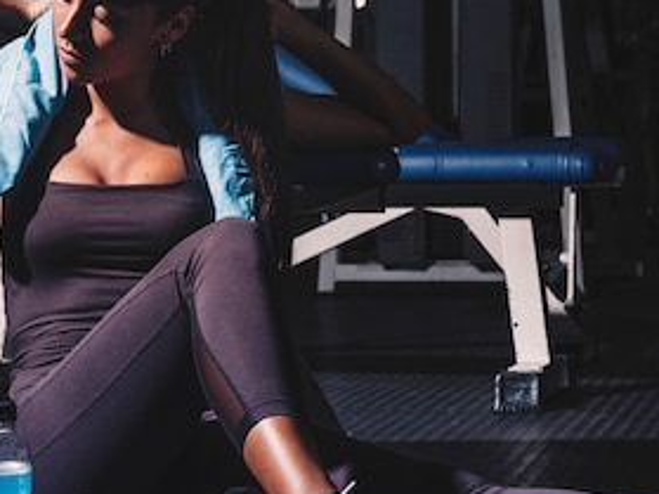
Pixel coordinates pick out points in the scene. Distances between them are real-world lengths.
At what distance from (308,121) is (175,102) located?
0.26m

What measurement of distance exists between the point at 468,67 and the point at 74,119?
319 cm

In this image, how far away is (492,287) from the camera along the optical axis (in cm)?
629

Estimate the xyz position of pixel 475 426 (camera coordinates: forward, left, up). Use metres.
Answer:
(3.17, -0.24, -0.30)

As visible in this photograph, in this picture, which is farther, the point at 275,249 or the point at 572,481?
the point at 572,481

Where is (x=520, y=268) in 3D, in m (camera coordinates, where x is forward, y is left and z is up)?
(3.54, -0.35, -0.04)

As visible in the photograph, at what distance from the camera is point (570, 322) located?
13.3 feet

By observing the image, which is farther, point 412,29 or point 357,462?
point 412,29

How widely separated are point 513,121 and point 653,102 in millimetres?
3543

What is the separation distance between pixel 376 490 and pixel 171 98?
47cm

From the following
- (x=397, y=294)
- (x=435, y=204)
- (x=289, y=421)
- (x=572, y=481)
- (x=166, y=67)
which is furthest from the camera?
(x=397, y=294)

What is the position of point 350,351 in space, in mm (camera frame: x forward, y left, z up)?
(4344, -48, -236)

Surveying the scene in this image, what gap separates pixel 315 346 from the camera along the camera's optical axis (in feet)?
14.6

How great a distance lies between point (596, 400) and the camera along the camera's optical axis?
11.5 feet

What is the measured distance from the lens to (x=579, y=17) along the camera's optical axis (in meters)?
6.21

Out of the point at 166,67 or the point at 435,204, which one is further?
the point at 435,204

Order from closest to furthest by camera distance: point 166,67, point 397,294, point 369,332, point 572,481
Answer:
1. point 166,67
2. point 572,481
3. point 369,332
4. point 397,294

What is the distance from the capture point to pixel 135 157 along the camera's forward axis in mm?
1973

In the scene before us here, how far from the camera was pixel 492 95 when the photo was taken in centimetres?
508

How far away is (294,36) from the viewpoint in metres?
2.15

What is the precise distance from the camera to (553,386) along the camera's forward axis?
350 centimetres

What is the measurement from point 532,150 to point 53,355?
4.58 feet

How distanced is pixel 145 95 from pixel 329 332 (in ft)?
9.25
